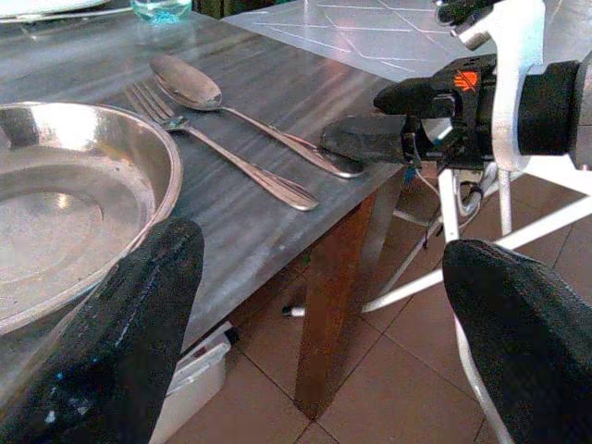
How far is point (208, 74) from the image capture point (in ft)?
1.138

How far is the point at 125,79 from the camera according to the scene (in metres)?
0.328

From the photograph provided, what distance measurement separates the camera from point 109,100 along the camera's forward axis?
296mm

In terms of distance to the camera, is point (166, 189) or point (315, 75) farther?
point (315, 75)

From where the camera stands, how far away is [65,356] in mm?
56

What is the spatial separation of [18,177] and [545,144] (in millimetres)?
275

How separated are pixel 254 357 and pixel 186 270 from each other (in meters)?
0.888

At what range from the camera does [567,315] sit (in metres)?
0.064

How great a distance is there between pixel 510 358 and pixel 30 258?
0.199m

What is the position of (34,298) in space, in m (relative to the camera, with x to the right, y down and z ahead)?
(-0.112, 0.033, 0.157)

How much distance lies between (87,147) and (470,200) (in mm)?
717

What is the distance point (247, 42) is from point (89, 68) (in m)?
0.167

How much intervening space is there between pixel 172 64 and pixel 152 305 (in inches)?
11.32

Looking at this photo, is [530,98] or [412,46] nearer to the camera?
[530,98]

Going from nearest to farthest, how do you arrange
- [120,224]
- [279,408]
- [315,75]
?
1. [120,224]
2. [315,75]
3. [279,408]

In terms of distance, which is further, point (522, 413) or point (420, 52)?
point (420, 52)

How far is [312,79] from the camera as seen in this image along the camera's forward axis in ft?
1.152

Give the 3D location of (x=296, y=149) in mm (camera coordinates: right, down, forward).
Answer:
(-2, -48, 255)

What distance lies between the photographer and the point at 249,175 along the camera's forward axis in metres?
0.233

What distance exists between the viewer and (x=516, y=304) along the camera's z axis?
72 millimetres

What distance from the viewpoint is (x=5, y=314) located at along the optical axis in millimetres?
149

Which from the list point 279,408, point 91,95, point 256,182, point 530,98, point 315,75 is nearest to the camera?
point 530,98

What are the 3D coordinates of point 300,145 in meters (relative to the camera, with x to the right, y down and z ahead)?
(0.001, -0.051, 0.259)
